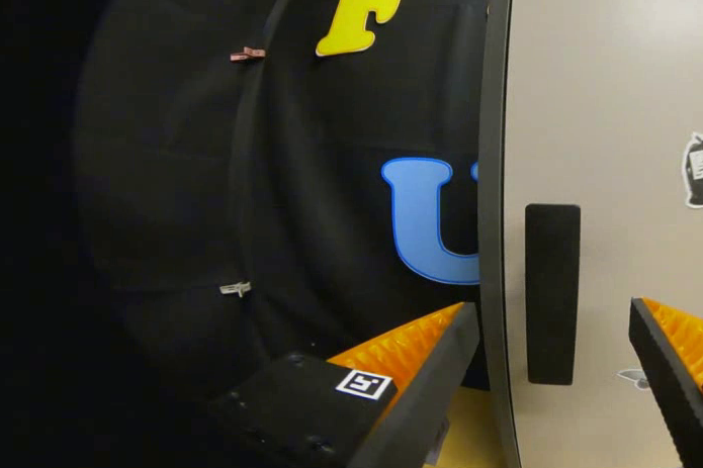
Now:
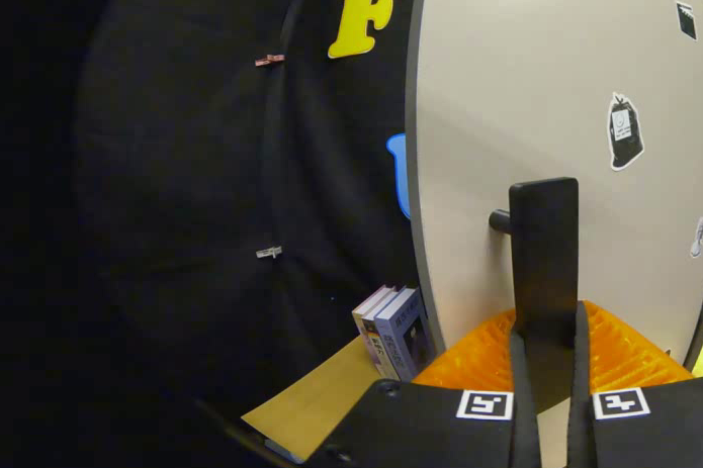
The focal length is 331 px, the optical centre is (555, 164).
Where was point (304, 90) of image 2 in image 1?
[284, 93]
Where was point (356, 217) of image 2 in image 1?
[338, 253]
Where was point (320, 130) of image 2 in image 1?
[299, 143]
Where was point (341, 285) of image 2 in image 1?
[322, 332]
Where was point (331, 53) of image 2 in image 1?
[320, 49]
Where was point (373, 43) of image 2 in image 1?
[373, 40]
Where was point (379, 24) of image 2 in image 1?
[383, 17]
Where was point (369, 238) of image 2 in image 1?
[354, 278]
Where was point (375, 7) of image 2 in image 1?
out of view
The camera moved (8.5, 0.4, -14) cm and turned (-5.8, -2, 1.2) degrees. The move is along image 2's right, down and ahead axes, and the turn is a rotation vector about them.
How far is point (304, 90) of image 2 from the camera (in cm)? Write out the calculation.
Same point in image 1: (284, 93)
Lens distortion: too large to triangulate
Depth ≈ 68.5 cm
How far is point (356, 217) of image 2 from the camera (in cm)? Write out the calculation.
Same point in image 1: (338, 253)
Lens distortion: too large to triangulate
Depth ≈ 70.8 cm
